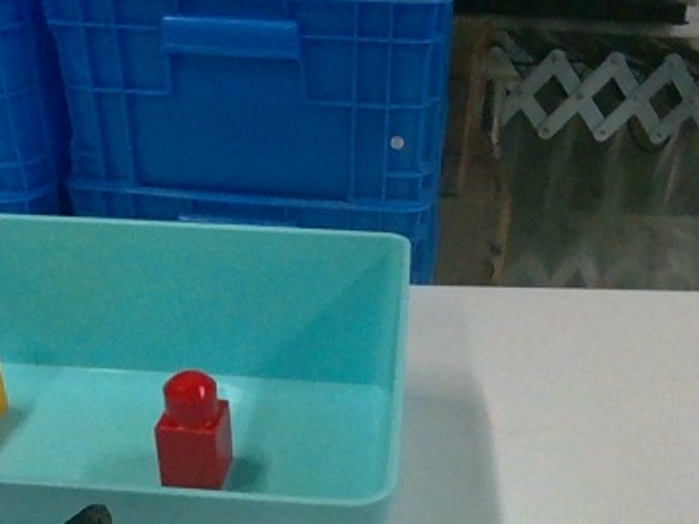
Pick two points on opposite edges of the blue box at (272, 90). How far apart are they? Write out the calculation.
Actual span ≈ 30.6 cm
Edges: (68, 95), (446, 86)
Apparent span = √((446 − 68)² + (95 − 86)²) = 378 px
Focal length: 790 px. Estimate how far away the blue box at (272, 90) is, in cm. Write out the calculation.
Distance = focal length × actual span ÷ apparent span = 790 × 30.6 ÷ 378 = 64.0 cm
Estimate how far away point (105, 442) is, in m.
0.434
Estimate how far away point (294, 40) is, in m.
0.576
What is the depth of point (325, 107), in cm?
61.6
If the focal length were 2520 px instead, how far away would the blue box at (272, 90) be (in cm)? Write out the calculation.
Distance = focal length × actual span ÷ apparent span = 2520 × 30.6 ÷ 378 = 204.0 cm
